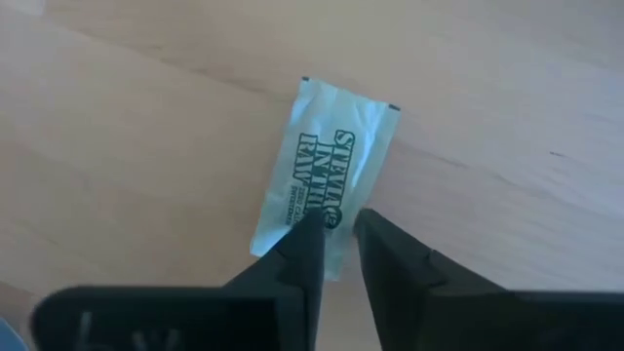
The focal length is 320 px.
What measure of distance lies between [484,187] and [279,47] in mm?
79

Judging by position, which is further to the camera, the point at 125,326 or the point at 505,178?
the point at 505,178

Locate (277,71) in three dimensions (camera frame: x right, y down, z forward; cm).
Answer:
(-1.1, -3.2, 9.9)

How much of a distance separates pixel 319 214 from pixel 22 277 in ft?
0.334

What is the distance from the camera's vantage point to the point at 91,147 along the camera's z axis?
100mm

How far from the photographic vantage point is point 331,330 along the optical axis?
0.104 metres

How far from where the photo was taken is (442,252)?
3.97 inches

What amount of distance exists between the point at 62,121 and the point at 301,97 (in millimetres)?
77

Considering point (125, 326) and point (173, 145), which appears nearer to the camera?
point (125, 326)

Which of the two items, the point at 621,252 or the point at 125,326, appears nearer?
the point at 125,326

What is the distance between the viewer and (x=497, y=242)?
0.328 ft

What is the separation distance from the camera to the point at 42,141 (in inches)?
3.92

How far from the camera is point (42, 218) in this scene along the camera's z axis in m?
0.103

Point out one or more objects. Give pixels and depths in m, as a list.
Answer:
- green-and-white Stevia packet (322, 180): 0.100 m

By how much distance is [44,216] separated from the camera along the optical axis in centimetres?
10.3

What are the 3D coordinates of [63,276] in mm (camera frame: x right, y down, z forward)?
(-83, 34, 104)

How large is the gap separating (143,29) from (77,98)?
3.1 cm

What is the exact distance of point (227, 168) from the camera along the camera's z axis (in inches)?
3.91
